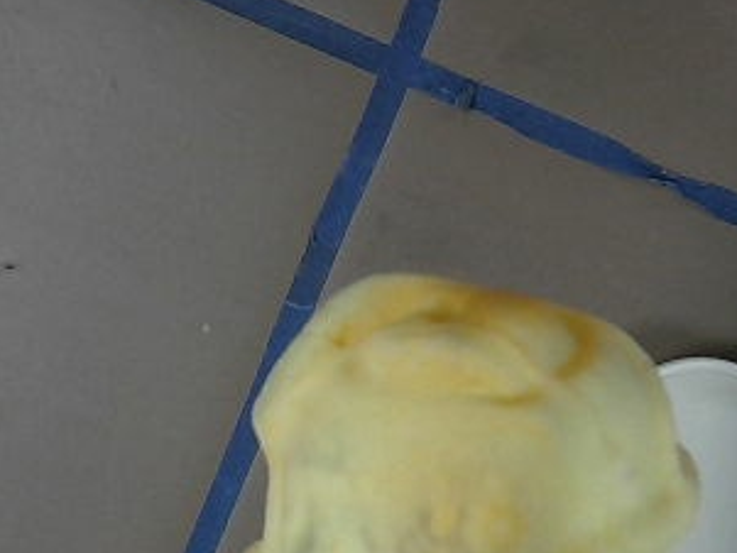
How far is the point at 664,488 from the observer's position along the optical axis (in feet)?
0.556

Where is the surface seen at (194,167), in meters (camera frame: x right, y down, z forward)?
(-0.055, -0.035, 0.369)

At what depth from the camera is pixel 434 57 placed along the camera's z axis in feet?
1.174

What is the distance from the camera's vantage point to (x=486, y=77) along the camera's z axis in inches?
14.09

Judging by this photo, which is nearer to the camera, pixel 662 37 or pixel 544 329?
pixel 544 329

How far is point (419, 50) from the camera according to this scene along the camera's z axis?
358 mm

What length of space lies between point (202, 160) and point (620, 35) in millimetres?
137

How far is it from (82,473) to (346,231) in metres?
0.124

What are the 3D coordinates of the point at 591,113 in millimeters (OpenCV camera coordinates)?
(70, -51, 358)

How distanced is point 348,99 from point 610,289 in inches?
4.10

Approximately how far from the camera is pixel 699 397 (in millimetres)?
370

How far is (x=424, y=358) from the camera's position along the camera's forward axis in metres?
0.158

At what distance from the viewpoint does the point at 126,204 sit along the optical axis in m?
0.372

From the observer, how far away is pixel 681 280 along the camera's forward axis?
366mm

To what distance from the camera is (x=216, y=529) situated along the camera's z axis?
1.286ft

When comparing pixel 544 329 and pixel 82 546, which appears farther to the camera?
pixel 82 546

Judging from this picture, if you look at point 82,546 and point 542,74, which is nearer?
point 542,74

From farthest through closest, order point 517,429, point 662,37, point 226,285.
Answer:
point 226,285 → point 662,37 → point 517,429

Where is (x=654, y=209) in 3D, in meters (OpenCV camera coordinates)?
(0.092, -0.022, 0.362)

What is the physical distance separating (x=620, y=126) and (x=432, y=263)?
0.074 metres

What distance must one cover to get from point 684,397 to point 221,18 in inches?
7.55

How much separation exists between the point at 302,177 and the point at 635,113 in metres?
0.107

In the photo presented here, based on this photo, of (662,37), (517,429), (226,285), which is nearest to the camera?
(517,429)
